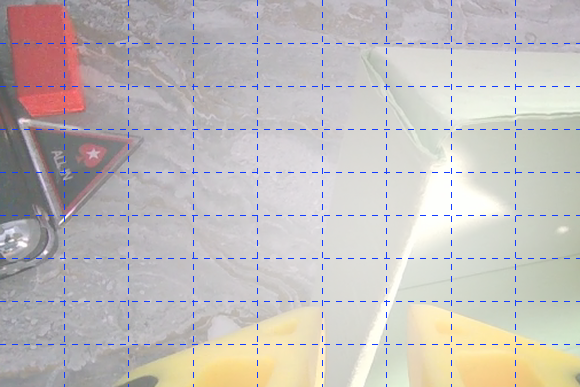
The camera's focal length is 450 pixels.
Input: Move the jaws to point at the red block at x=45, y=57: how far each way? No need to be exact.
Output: Left: 0.19 m, then up: 0.01 m
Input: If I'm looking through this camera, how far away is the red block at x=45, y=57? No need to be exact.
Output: 0.26 m
